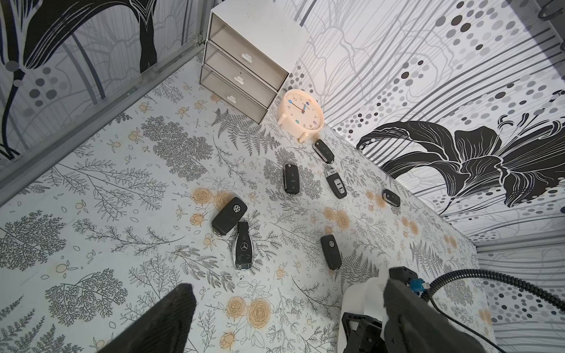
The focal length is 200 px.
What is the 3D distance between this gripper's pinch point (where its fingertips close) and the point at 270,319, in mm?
287

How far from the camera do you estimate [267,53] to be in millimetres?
346

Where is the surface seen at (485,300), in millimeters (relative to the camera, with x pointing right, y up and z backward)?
(663, -381, -655)

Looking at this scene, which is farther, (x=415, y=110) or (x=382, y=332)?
(x=415, y=110)

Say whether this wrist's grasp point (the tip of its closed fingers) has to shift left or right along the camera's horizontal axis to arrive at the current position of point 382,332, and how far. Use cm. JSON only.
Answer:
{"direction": "right", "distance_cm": 4.0}

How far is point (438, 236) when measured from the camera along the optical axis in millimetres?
659

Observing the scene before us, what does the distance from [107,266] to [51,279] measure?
1.98 inches

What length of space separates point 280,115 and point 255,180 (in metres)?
0.177

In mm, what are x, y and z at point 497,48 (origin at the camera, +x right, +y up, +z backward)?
(426, 245, -398)

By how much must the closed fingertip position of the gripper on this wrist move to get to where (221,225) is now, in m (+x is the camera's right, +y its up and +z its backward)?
(-0.107, -0.023, -0.235)

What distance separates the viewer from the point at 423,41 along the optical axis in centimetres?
42.4

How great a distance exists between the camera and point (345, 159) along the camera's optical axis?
57.8 cm

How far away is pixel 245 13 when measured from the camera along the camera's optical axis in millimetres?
360

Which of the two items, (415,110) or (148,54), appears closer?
(148,54)

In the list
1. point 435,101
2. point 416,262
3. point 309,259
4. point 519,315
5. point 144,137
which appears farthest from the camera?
point 519,315

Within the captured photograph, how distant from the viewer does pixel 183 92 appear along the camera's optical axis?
16.02 inches

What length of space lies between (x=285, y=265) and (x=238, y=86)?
1.136 feet

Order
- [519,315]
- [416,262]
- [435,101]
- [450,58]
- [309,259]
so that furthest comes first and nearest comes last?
[519,315] > [416,262] > [435,101] > [450,58] > [309,259]

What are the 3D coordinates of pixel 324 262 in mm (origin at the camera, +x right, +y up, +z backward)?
(81, -166, -416)

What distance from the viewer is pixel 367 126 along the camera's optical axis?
59.5 centimetres

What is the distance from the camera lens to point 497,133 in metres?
0.502

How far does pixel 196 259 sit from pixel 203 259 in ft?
0.033

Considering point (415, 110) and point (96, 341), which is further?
point (415, 110)

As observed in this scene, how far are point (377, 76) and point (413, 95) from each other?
0.102m

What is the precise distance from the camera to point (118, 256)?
0.876 feet

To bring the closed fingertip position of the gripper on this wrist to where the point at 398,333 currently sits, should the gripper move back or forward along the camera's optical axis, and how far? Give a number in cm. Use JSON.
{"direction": "back", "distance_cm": 2.1}

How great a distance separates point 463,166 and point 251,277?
2.202 feet
